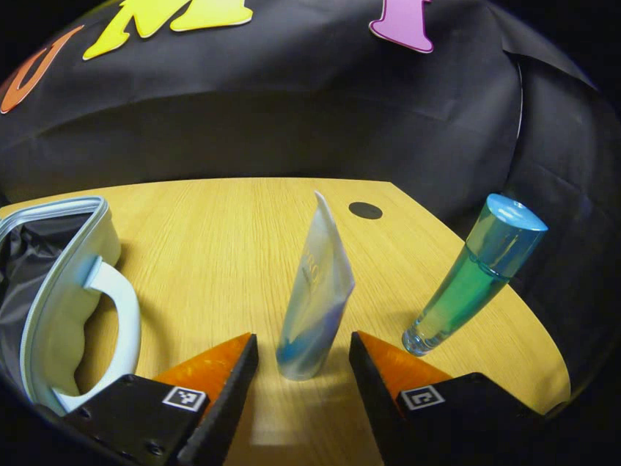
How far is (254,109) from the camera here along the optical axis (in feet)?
1.030

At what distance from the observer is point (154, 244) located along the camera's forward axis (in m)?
0.221

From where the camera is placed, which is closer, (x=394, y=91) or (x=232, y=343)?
(x=232, y=343)

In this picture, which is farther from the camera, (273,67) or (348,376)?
(273,67)

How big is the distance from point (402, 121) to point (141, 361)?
20.81 inches

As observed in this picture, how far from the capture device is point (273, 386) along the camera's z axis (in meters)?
0.120

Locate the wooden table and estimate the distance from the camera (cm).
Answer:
(222, 229), 26.0 cm

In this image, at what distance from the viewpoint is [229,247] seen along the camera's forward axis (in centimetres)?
23.5

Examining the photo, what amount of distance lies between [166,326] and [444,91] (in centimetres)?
60.2

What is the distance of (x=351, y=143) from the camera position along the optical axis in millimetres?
390

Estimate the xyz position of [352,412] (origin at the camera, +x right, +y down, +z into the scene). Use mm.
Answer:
(28, 133, 107)

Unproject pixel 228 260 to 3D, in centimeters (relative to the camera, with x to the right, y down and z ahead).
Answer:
(-8.1, 3.0, 21.9)

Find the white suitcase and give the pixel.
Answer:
(61,295)

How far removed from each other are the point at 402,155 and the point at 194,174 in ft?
1.316

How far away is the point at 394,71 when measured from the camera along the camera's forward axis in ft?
0.988

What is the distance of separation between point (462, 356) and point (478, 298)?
0.103 meters

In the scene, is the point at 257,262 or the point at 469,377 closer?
the point at 469,377

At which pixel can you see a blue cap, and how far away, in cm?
(508,235), 7.7 cm

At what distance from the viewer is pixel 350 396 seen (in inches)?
4.64

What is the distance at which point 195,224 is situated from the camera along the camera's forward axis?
0.262 metres
